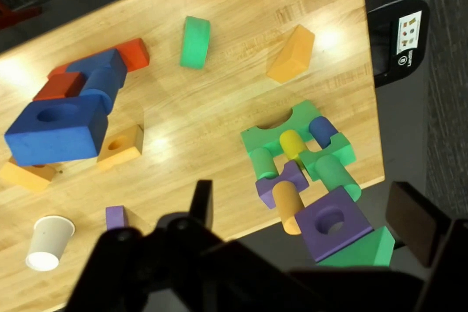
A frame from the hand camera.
> Given that the orange block at (291, 64) won't move, must the white cup at (54, 227) go left or right to reach it?
1) left
2) right
2
> Without touching the camera, which way should the purple block at (334, 209) be moved sideways so that it's centred horizontally in the frame?
1) left
2) right
1
> To drag the orange block at (291, 64) across to the purple block at (334, 209), does it go up or down in the image?
1) up
2) down
2
> If the robot picked up the orange block at (291, 64), which way would it have to carry it in the image to reach the white cup at (54, 227), down or up?
1) up
2) down
2
> Look at the white cup at (54, 227). Is the purple block at (334, 209) farther from the camera than that, or closer?
1) closer
2) farther
1
> In terms of width, is the white cup at (54, 227) smaller than 0.1 metres?
1) Yes
2) No
1
> Would the purple block at (334, 209) be narrow enough for fingers opened to 0.1 metres?
1) No
2) Yes
2
